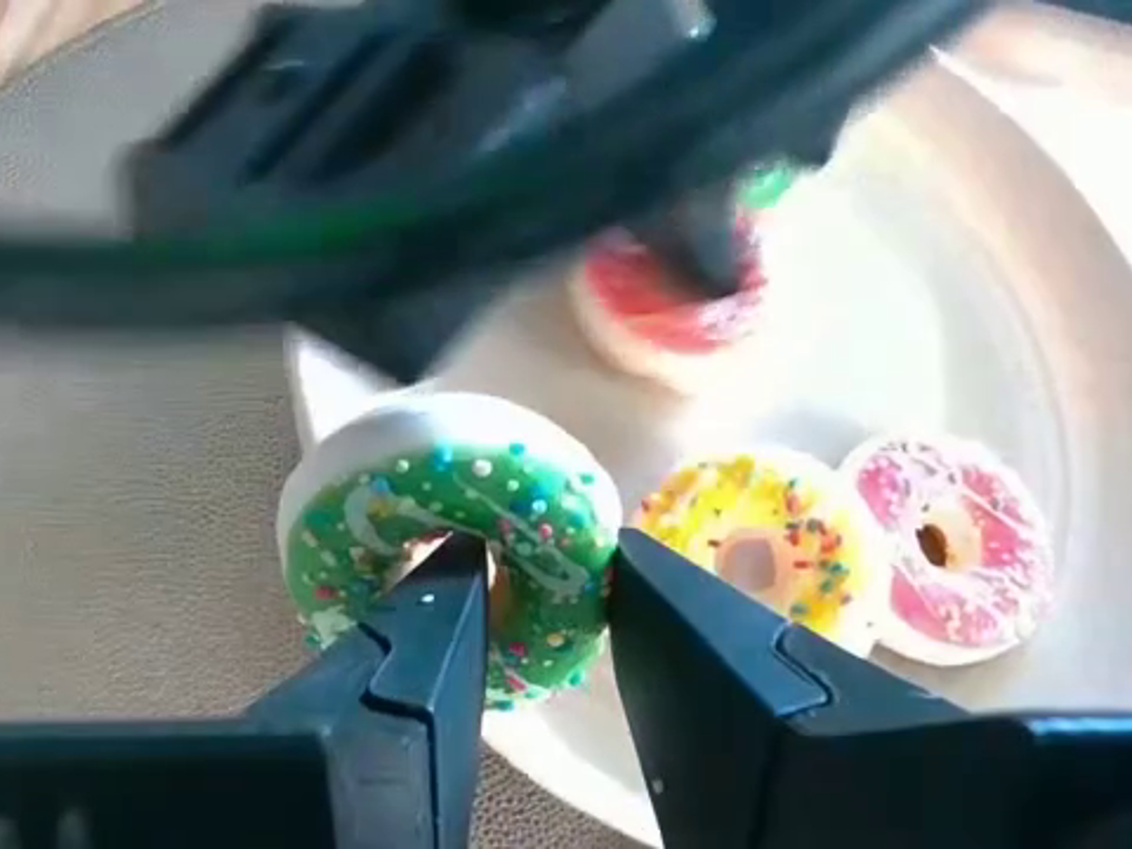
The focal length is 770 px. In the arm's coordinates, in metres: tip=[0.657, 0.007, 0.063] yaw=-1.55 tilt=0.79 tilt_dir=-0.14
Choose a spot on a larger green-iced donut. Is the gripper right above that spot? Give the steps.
Larger green-iced donut: at (508, 508)
Where the gripper would land: (556, 557)
Error right in the image: about -0.011 m
Error up in the image: about 0.000 m
Image right, in the arm's axes = (cos(yaw), sin(yaw)) = (cos(-1.55), sin(-1.55)) = (0.021, -1.000)
Image up, in the arm's axes = (-sin(yaw), cos(yaw)) = (1.000, 0.021)
Move = error right * image right + error up * image up = -0.011 * (0.021, -1.000) + 0.000 * (1.000, 0.021) = (0.000, 0.011) m
Goal = tip + move = (0.657, 0.007) + (0.000, 0.011) = (0.657, 0.018) m
Length of the move = sqrt(0.000^2 + 0.011^2) = 0.011 m
Lined up (within 0.02 m)? 0.011 < 0.02, so yes
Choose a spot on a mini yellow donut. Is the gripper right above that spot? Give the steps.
Mini yellow donut: at (741, 548)
Where the gripper would land: (556, 557)
Error right in the image: about 0.046 m
Error up in the image: about 0.012 m
Image right, in the arm's axes = (cos(yaw), sin(yaw)) = (cos(-1.55), sin(-1.55)) = (0.021, -1.000)
Image up, in the arm's axes = (-sin(yaw), cos(yaw)) = (1.000, 0.021)
Move = error right * image right + error up * image up = 0.046 * (0.021, -1.000) + 0.012 * (1.000, 0.021) = (0.013, -0.046) m
Goal = tip + move = (0.657, 0.007) + (0.013, -0.046) = (0.670, -0.039) m
Length of the move = sqrt(0.013^2 + (-0.046)^2) = 0.048 m
Lined up (within 0.02 m)? 0.048 >= 0.02, so no
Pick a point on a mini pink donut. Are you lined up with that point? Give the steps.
Mini pink donut: at (944, 543)
Where the gripper would land: (556, 557)
Error right in the image: about 0.094 m
Error up in the image: about 0.016 m
Image right, in the arm's axes = (cos(yaw), sin(yaw)) = (cos(-1.55), sin(-1.55)) = (0.021, -1.000)
Image up, in the arm's axes = (-sin(yaw), cos(yaw)) = (1.000, 0.021)
Move = error right * image right + error up * image up = 0.094 * (0.021, -1.000) + 0.016 * (1.000, 0.021) = (0.018, -0.094) m
Goal = tip + move = (0.657, 0.007) + (0.018, -0.094) = (0.675, -0.087) m
Length of the move = sqrt(0.018^2 + (-0.094)^2) = 0.096 m
Lined up (within 0.02 m)? 0.096 >= 0.02, so no
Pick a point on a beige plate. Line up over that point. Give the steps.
Beige plate: at (1038, 307)
Where the gripper would land: (556, 557)
Error right in the image: about 0.137 m
Error up in the image: about 0.078 m
Image right, in the arm's axes = (cos(yaw), sin(yaw)) = (cos(-1.55), sin(-1.55)) = (0.021, -1.000)
Image up, in the arm's axes = (-sin(yaw), cos(yaw)) = (1.000, 0.021)
Move = error right * image right + error up * image up = 0.137 * (0.021, -1.000) + 0.078 * (1.000, 0.021) = (0.081, -0.135) m
Goal = tip + move = (0.657, 0.007) + (0.081, -0.135) = (0.738, -0.128) m
Length of the move = sqrt(0.081^2 + (-0.135)^2) = 0.157 m
Already lined up (within 0.02 m)? 0.157 >= 0.02, so no
